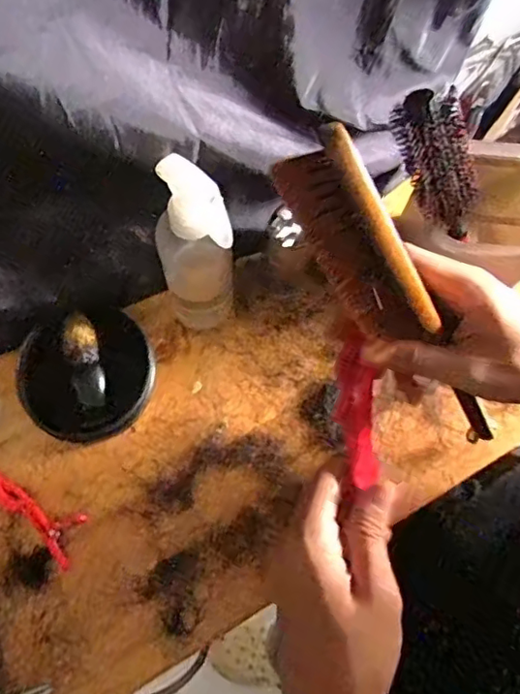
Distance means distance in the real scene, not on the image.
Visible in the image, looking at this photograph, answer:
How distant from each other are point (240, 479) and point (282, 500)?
0.032 metres

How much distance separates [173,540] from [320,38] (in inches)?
13.96

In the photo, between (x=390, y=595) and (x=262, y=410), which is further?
(x=262, y=410)

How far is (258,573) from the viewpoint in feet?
1.370

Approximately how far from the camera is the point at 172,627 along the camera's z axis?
1.330ft

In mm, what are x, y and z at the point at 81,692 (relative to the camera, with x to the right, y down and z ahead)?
(-116, 210, 389)

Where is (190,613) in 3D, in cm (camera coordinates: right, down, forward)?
(-5.1, 16.9, 40.9)

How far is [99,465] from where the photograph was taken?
0.431 m

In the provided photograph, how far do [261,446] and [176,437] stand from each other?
64 millimetres

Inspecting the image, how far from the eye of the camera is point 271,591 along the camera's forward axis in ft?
1.362

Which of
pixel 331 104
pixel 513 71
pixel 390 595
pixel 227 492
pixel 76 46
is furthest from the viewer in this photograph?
pixel 513 71

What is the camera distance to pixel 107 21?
0.240 m

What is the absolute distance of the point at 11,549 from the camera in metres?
0.410

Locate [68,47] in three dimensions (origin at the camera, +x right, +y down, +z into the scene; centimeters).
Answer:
(-8.9, -13.9, 23.2)

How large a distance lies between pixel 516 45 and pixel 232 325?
0.516m

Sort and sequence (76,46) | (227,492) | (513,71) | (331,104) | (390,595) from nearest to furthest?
(76,46) < (390,595) < (331,104) < (227,492) < (513,71)

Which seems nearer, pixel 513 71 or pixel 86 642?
pixel 86 642

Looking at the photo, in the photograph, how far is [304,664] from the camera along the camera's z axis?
0.327 metres

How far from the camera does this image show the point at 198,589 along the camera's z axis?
41.4 centimetres

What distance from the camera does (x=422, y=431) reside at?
0.457 m

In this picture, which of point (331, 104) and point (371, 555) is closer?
point (371, 555)

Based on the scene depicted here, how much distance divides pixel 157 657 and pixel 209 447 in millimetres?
132

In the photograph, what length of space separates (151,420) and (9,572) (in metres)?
0.138
